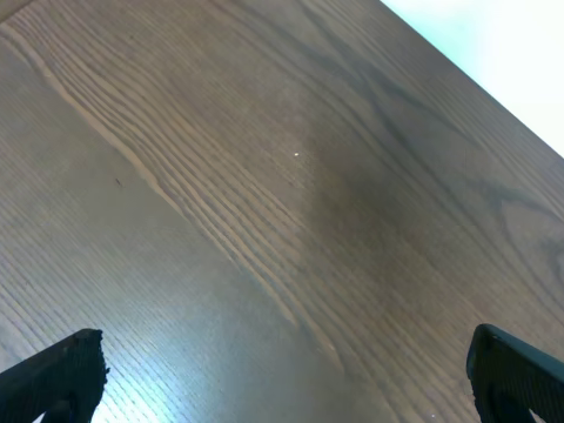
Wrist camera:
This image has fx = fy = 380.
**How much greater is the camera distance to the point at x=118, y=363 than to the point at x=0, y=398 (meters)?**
0.287

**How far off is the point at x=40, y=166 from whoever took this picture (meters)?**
0.381

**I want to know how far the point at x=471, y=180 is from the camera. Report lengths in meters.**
0.437

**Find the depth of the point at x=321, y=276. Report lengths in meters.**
0.390

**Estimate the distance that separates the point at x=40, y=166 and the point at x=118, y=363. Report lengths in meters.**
0.211

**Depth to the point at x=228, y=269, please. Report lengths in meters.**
0.380

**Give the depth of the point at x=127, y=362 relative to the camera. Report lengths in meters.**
0.349

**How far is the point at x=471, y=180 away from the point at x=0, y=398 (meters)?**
0.463

